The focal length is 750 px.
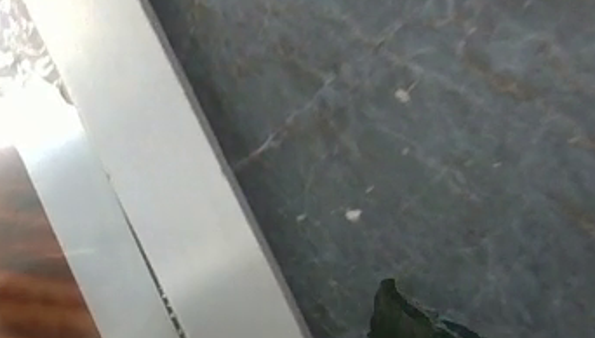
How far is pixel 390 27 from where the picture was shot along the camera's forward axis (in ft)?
0.523

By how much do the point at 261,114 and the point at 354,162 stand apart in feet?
0.071

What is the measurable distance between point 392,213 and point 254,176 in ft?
0.096

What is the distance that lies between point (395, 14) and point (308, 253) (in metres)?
0.051

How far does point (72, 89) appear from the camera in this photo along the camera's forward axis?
0.154m

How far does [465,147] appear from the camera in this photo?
6.31 inches

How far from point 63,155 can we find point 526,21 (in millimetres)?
97

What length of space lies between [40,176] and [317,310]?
0.215ft

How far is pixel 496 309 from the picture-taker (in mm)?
161

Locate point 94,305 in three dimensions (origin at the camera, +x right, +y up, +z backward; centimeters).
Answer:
(-4.3, -2.9, -15.6)

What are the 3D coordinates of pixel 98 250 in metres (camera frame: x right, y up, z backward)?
(-0.042, -0.017, -0.155)

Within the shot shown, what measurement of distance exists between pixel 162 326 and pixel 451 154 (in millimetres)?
69

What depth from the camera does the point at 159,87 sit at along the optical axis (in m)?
0.154

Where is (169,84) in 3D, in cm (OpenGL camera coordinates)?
(-2.7, 1.7, -15.4)

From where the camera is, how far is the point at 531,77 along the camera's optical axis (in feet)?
0.525

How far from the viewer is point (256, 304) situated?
0.155 meters

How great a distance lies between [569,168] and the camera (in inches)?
6.32

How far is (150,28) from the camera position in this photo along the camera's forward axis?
0.154 m
